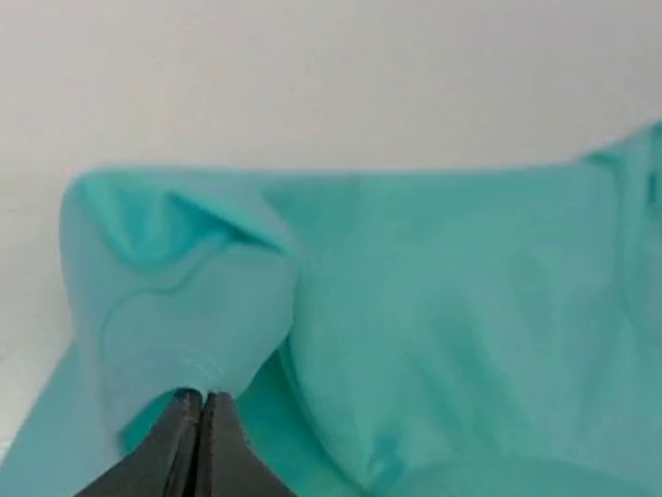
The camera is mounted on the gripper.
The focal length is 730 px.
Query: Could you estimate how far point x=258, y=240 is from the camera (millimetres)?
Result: about 377 millimetres
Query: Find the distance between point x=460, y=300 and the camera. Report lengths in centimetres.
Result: about 43.3 centimetres
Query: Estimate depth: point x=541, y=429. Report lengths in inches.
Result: about 16.4 inches
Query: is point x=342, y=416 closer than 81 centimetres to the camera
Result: yes
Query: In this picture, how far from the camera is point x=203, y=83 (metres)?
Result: about 0.467 metres
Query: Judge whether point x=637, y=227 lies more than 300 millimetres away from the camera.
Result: yes
